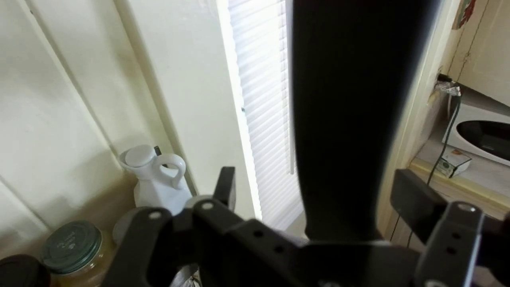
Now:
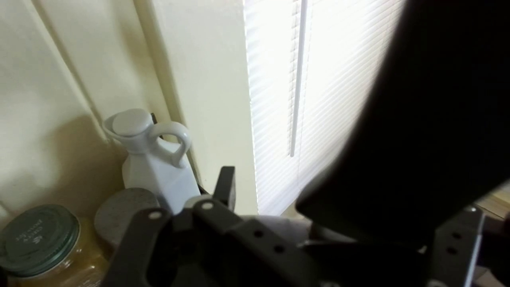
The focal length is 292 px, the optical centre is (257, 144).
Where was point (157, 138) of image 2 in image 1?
[160, 166]
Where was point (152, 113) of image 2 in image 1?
[155, 147]
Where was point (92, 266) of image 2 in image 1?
hidden
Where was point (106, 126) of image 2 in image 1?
[120, 159]
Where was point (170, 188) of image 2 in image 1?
[171, 206]
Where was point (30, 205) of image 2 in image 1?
[63, 223]
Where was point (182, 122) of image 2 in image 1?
[180, 153]
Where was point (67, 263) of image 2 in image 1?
[92, 264]
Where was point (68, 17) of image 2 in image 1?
[92, 82]
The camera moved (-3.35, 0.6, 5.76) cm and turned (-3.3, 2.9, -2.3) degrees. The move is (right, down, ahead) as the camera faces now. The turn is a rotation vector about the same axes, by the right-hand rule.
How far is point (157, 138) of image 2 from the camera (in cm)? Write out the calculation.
Match in image 1: (160, 166)
Lens distortion: small
Without the rotation = (160, 166) rotated by (3.3, -2.9, 2.3) degrees = (143, 145)
Parallax in x = 143 - 157 = -14 px
Pixels from centre = 143 - 257 = -114 px
Depth = (focal length * move right - pixels from centre * move ahead) / parallax = (292 * (-3.35) - (-114) * 5.76) / (-14) = (-978.2 - (-656.64)) / (-14) = -321.56 / (-14) = 23.0 cm
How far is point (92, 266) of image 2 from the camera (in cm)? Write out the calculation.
Match in image 1: hidden, so can't triangulate
Depth by eye: about 18.8 cm
